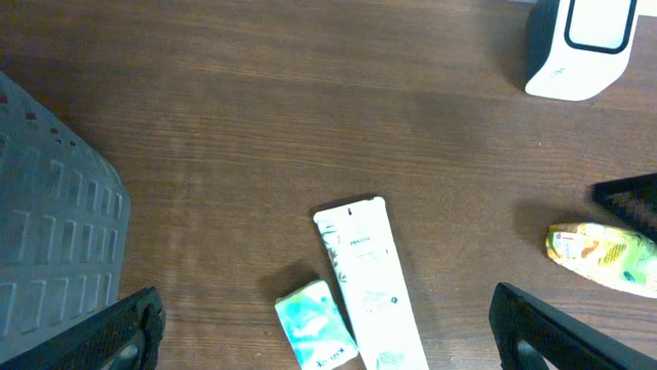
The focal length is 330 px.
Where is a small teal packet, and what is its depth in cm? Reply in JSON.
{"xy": [313, 324], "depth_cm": 30.5}
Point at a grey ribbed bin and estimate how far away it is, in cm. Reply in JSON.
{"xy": [51, 236], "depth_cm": 20.1}
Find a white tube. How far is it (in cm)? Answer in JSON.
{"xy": [364, 278], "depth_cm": 31.9}
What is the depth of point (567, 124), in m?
0.412
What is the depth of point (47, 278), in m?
0.198
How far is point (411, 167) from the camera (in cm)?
38.0
